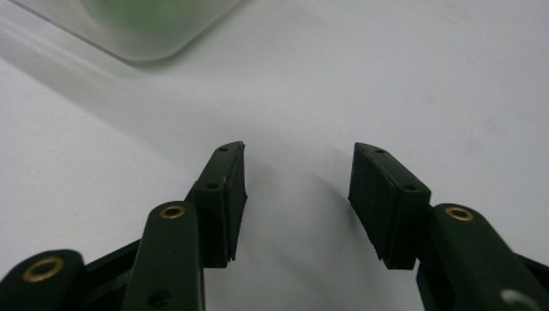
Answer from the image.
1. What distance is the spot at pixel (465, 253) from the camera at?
53 mm
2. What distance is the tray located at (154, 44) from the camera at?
127 mm
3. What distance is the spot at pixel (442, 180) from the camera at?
120 mm
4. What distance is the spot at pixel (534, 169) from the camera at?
127 mm
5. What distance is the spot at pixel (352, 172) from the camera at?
95 mm
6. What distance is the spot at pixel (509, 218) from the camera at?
113 mm
